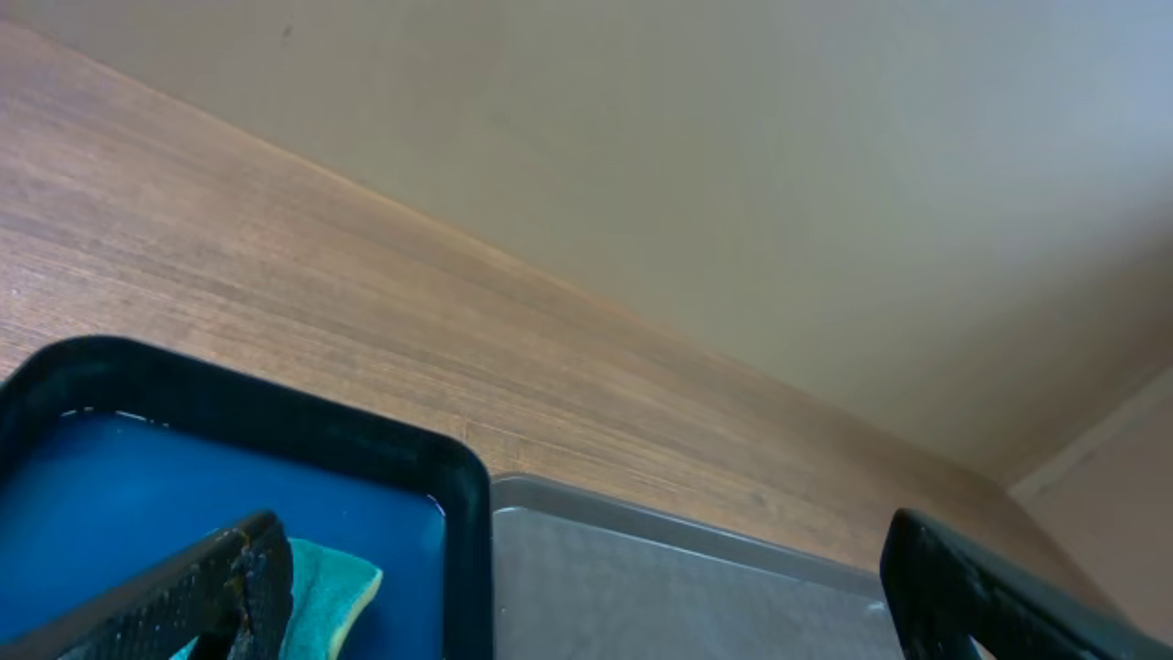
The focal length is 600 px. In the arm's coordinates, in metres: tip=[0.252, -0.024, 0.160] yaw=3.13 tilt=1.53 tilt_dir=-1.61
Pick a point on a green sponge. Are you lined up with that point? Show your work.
Green sponge: at (330, 585)
Where the gripper would land if it went straight down: below the picture
Error right in the picture ≈ -0.022 m
Error up in the picture ≈ 0.078 m
Picture right, in the arm's axes = (cos(yaw), sin(yaw)) = (cos(3.13), sin(3.13)) = (-1.000, 0.012)
Picture up, in the arm's axes = (-sin(yaw), cos(yaw)) = (-0.012, -1.000)
Move = error right · picture right + error up · picture up = -0.022 · (-1.000, 0.012) + 0.078 · (-0.012, -1.000) = (0.021, -0.078) m
Target = tip + move = (0.252, -0.024) + (0.021, -0.078) = (0.273, -0.102) m
Distance to move = √(0.021² + (-0.078)²) = 0.081 m
Lined up (within 0.02 m)? 0.081 ≥ 0.02, so no
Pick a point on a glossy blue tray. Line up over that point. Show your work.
Glossy blue tray: at (241, 396)
Where the gripper would land if it went straight down: below the picture
Error right in the picture ≈ -0.091 m
Error up in the picture ≈ 0.149 m
Picture right, in the arm's axes = (cos(yaw), sin(yaw)) = (cos(3.13), sin(3.13)) = (-1.000, 0.012)
Picture up, in the arm's axes = (-sin(yaw), cos(yaw)) = (-0.012, -1.000)
Move = error right · picture right + error up · picture up = -0.091 · (-1.000, 0.012) + 0.149 · (-0.012, -1.000) = (0.089, -0.150) m
Target = tip + move = (0.252, -0.024) + (0.089, -0.150) = (0.341, -0.174) m
Distance to move = √(0.089² + (-0.150)²) = 0.174 m
Lined up before the move (within 0.02 m)? 0.174 ≥ 0.02, so no
